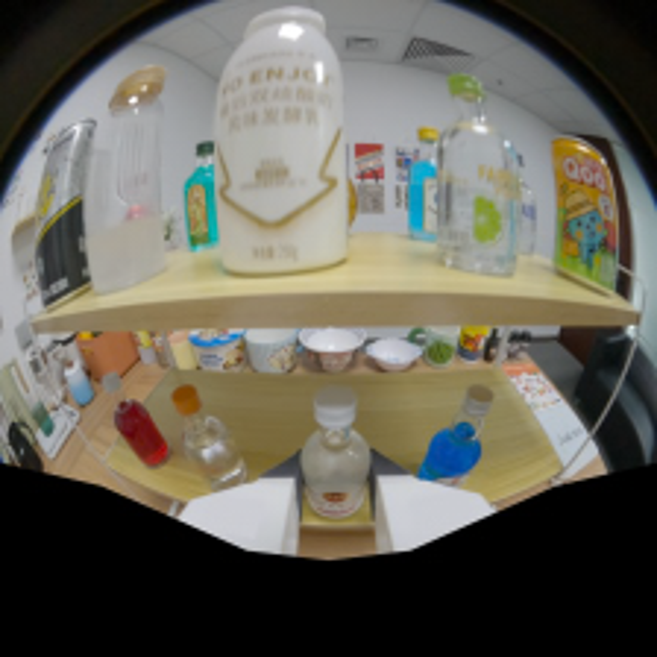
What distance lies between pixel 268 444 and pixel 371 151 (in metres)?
1.920

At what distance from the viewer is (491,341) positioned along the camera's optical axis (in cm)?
57.1

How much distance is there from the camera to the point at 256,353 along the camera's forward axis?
543 millimetres

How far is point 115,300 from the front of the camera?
0.078 meters

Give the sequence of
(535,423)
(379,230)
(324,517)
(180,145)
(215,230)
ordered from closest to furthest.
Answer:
(324,517) → (215,230) → (535,423) → (180,145) → (379,230)

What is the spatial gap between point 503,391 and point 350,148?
1852 mm

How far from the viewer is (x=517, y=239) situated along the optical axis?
7.8cm

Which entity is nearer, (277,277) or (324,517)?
(277,277)

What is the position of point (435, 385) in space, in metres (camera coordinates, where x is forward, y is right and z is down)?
(0.287, 0.129, 0.067)

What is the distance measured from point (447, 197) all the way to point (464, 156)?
0.066 feet

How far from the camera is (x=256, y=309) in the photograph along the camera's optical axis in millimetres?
70

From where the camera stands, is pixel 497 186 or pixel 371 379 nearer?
pixel 497 186

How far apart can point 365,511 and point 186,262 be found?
0.694 ft

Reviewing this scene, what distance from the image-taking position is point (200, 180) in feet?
0.526

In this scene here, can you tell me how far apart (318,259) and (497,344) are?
2.162 ft

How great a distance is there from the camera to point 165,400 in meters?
0.269

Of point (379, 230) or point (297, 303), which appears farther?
point (379, 230)

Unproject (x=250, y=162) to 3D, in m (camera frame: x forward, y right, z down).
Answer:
(0.065, -0.025, -0.053)

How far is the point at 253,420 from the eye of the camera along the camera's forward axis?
9.73 inches

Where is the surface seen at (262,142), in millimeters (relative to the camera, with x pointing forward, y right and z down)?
(62, -21, -59)

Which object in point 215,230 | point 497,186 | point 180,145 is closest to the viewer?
point 497,186

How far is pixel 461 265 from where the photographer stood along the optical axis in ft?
0.292

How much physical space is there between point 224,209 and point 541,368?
249.3 centimetres
